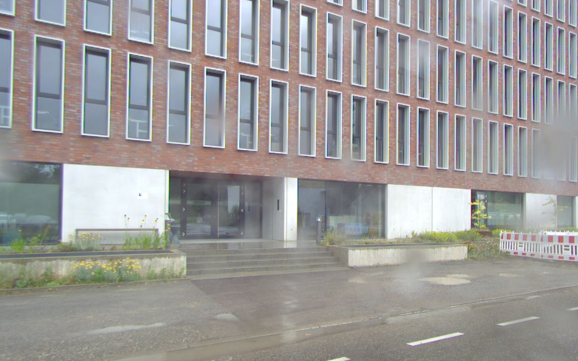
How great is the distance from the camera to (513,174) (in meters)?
23.8

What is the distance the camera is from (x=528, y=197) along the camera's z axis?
2433 centimetres

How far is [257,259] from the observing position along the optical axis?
12.1m

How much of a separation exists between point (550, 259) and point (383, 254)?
585cm

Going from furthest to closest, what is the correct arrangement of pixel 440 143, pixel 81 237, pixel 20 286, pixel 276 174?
pixel 440 143, pixel 276 174, pixel 81 237, pixel 20 286

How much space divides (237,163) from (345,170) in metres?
5.18

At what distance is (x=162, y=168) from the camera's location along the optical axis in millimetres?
14917

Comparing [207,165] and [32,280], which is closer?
[32,280]

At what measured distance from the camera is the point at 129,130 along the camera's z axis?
16990mm

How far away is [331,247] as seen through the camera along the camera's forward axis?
537 inches

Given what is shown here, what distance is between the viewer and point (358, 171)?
18633 mm

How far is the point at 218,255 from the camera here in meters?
12.0

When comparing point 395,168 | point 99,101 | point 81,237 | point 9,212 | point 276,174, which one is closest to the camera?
point 81,237

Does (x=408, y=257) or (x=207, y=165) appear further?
(x=207, y=165)

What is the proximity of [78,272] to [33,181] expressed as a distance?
5666 millimetres

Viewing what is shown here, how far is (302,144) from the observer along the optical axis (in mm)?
17966

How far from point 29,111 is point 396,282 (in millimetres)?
12342

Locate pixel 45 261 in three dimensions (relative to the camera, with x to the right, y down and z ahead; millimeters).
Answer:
(-5536, 1782, 9337)

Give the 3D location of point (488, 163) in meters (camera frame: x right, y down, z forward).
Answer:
(11.73, -0.95, 23.09)

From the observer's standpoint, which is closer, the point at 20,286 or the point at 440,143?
the point at 20,286

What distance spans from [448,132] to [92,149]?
17.0 metres

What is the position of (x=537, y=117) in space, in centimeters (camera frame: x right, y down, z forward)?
(1580, -383, 2505)

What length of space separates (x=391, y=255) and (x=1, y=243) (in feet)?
37.8
